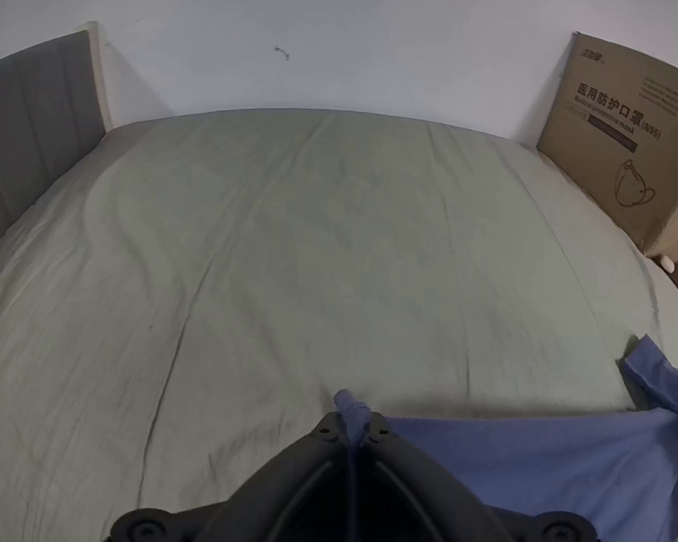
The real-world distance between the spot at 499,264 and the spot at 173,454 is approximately four hundred eighteen millimetres.
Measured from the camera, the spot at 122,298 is two hundred sixty-eight millimetres away.
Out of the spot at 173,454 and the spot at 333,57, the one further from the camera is the spot at 333,57.
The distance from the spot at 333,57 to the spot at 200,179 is five hundred sixty-nine millimetres.
